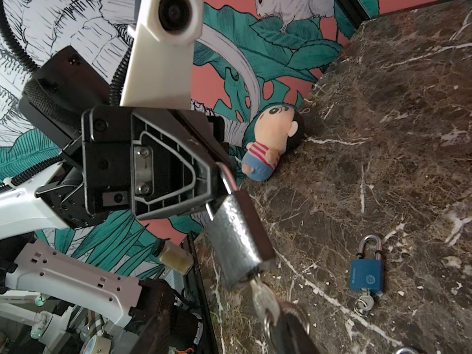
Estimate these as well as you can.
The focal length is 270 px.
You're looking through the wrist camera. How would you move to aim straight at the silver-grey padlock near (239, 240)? 9 mm to the right / 17 mm up
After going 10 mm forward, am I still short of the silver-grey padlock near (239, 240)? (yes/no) Yes
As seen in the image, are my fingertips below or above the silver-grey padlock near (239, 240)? Below
